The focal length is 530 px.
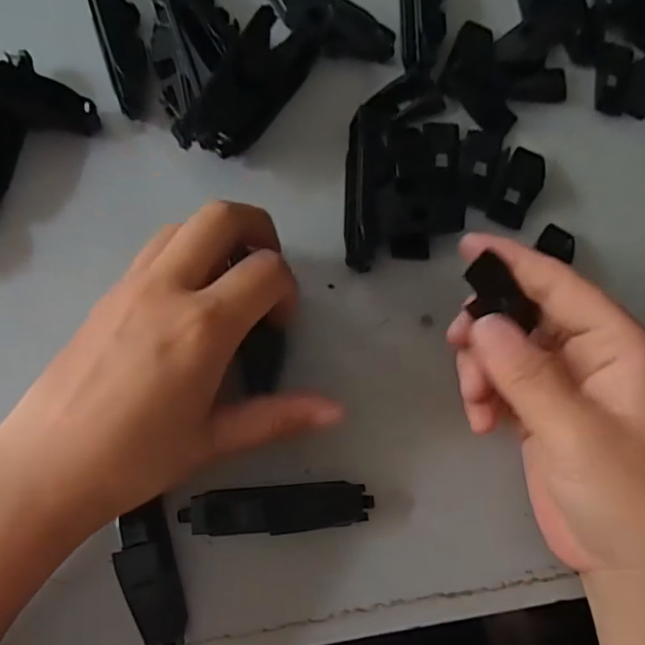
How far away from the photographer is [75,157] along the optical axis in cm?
26.2

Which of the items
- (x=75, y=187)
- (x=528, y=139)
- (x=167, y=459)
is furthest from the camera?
(x=528, y=139)

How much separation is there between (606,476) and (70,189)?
0.257 metres

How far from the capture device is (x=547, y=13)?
1.022 ft

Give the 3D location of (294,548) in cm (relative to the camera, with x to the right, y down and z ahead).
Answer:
(-1.2, 10.0, 22.2)

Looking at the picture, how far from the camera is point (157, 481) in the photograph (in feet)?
0.600

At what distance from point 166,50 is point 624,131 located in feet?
0.779

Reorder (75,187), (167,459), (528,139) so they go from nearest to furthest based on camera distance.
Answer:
(167,459) → (75,187) → (528,139)

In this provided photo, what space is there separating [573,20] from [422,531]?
27.6cm

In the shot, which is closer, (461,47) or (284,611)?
(284,611)

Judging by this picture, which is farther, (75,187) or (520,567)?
(75,187)

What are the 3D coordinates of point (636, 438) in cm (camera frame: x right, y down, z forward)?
(10.2, 3.9, 17.7)

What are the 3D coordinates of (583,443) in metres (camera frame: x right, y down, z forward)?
(0.089, 0.043, 0.183)

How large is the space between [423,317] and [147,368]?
138 mm

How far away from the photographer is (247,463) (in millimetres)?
228

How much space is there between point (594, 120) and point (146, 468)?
0.282 m

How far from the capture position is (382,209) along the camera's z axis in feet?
0.887

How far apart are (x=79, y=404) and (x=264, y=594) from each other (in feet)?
0.379

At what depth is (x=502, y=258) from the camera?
0.222m

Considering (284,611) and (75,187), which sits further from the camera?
(75,187)

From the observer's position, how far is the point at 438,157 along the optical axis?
0.283 m

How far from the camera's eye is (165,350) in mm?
175

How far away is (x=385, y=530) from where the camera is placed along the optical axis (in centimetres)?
22.8
